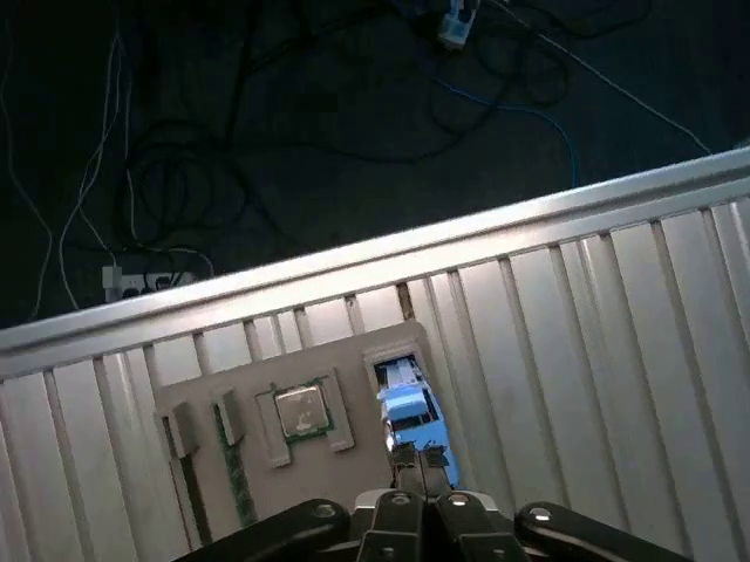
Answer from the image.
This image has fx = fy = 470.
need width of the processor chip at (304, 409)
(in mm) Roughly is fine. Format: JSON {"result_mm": 33}
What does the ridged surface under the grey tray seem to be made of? Silvery metal, perhaps aluminium
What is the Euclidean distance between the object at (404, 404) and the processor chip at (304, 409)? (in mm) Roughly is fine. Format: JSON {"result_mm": 159}
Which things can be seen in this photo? In view are a gripper, a blue connector-like part, a grey tray holding a square chip, a ridged metal surface and several cables.
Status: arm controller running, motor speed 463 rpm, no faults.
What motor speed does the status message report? 463 rpm
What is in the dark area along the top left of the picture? There are loose, tangled cables lying in the dark area at the top left.
